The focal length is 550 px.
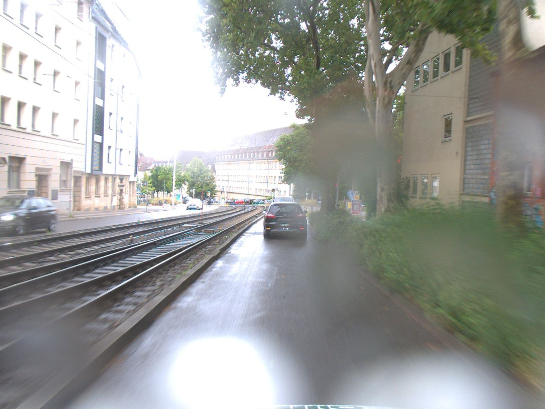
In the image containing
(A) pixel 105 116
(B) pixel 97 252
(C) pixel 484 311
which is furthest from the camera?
(A) pixel 105 116

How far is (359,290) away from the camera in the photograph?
9.66m

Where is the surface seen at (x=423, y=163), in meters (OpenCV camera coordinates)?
(8.31, -2.13, 30.04)

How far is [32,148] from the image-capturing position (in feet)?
119

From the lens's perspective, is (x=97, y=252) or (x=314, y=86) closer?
(x=97, y=252)

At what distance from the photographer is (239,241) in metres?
21.6

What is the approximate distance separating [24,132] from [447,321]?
34381 mm

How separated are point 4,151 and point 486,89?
26663mm

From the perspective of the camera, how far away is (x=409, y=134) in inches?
1276

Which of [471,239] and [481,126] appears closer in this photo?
[471,239]

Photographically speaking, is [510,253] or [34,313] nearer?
[510,253]

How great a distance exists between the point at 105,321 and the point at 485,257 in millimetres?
4795

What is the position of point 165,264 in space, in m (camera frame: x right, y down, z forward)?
(-2.46, 1.31, 12.70)

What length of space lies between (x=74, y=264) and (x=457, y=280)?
8.84 metres

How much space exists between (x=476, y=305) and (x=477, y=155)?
2003 cm

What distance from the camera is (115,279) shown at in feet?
35.0

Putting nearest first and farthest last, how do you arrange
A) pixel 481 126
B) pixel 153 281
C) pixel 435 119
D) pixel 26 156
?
pixel 153 281, pixel 481 126, pixel 435 119, pixel 26 156

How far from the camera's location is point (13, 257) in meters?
14.4

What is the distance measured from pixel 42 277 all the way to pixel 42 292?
4.73 feet

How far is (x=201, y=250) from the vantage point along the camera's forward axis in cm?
1711

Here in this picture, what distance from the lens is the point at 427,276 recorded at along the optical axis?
7.27 metres

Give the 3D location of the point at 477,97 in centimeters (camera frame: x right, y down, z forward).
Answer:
(906, -449, 2395)

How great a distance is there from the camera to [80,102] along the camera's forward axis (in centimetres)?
4483
